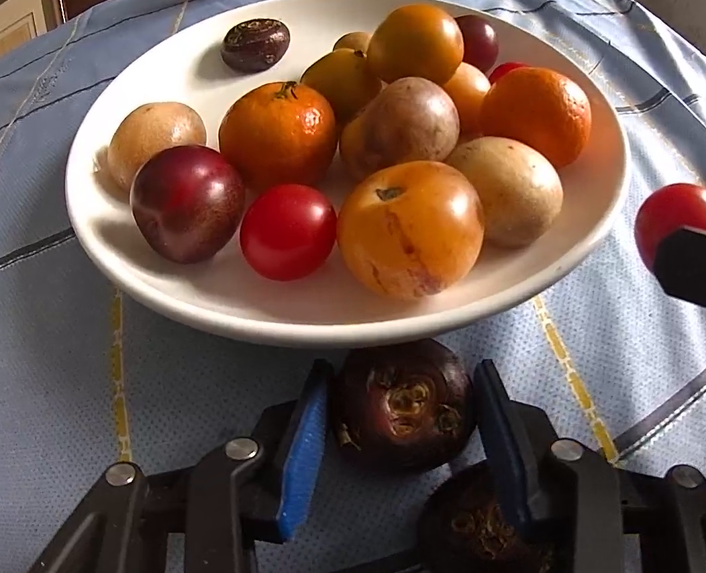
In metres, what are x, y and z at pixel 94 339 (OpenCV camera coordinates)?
(-0.104, 0.022, 0.141)

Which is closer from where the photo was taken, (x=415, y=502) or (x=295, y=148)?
(x=415, y=502)

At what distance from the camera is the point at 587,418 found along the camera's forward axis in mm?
119

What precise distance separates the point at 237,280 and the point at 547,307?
0.366ft

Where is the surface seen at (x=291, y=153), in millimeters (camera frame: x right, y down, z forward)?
(-22, -46, 137)

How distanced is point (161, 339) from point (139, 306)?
0.062ft

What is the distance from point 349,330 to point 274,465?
1.43 inches

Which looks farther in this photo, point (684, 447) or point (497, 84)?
point (497, 84)

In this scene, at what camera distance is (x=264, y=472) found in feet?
0.252

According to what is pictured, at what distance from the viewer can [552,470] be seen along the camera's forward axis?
7.0cm

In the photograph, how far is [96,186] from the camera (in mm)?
145

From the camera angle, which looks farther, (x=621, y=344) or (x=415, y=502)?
(x=621, y=344)

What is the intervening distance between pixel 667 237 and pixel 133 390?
17.0 centimetres

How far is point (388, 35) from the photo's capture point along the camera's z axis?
137 mm

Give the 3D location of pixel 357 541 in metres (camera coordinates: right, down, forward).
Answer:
(-0.001, 0.075, 0.105)

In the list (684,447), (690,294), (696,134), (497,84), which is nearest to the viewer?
(690,294)

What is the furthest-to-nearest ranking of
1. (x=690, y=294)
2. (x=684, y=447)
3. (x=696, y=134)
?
(x=696, y=134), (x=684, y=447), (x=690, y=294)

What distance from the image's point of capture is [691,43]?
0.874 m

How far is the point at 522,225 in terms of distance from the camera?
127 millimetres

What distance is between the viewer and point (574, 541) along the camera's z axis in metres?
0.051

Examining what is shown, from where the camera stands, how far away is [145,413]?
0.416 ft

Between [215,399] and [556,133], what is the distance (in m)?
0.155

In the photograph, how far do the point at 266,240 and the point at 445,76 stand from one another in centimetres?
9.4
